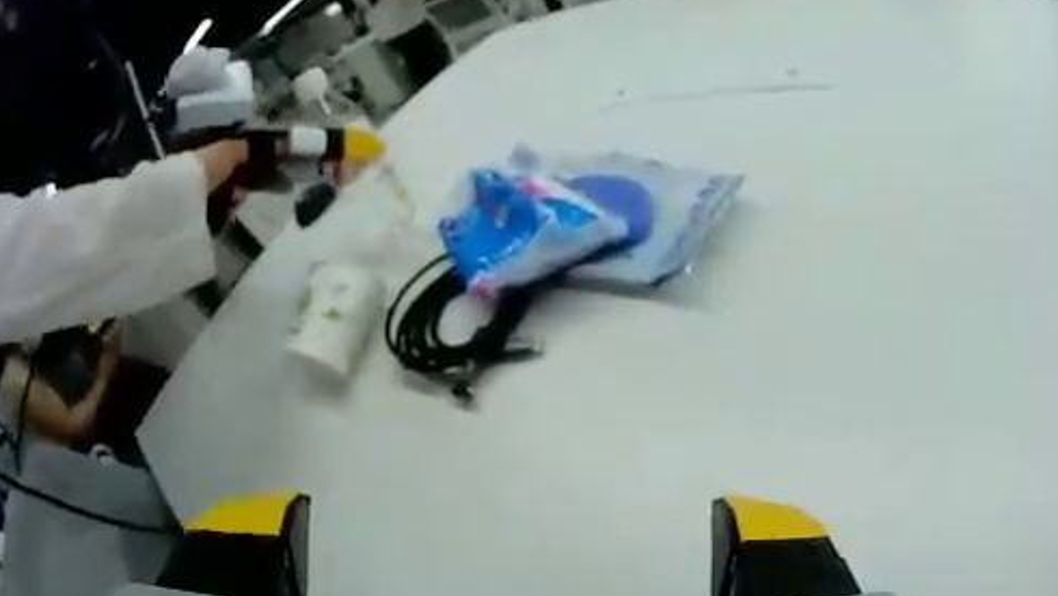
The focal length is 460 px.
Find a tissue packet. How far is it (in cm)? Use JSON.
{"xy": [566, 229], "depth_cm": 26.5}
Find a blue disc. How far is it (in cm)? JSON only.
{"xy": [622, 197], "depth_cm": 32.2}
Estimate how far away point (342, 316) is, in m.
0.331
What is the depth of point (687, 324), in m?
0.237
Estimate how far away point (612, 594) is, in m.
0.156
